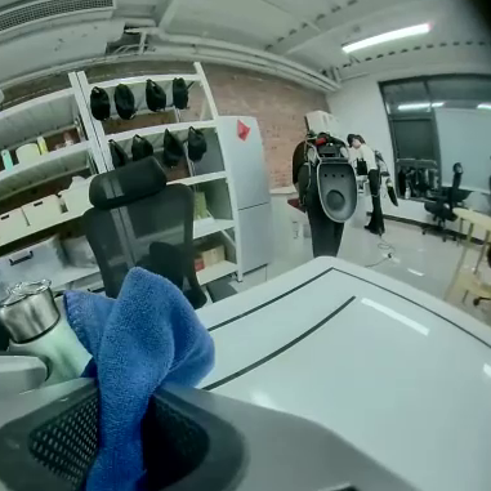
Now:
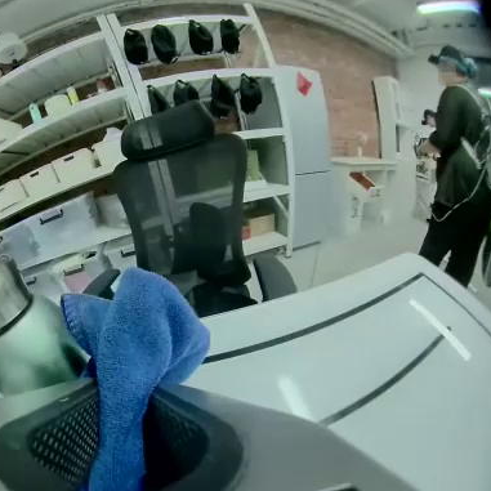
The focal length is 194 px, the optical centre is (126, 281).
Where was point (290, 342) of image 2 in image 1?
[226, 323]
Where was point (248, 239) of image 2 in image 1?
[201, 269]
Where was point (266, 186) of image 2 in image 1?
[213, 222]
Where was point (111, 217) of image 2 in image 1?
[78, 257]
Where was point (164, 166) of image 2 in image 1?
[124, 212]
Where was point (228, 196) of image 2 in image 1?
[180, 234]
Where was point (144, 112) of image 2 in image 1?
[106, 163]
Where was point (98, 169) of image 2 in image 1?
[65, 214]
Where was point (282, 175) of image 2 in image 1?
[227, 211]
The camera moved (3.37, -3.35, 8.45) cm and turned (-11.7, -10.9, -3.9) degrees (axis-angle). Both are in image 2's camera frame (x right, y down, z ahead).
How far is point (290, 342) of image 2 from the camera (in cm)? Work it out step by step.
Match in image 1: (226, 323)
Lens distortion: too large to triangulate
Depth by eye ≈ 13.6 cm
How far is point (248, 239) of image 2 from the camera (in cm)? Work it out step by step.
Match in image 1: (201, 269)
Lens distortion: too large to triangulate
Depth by eye ≈ 150.7 cm
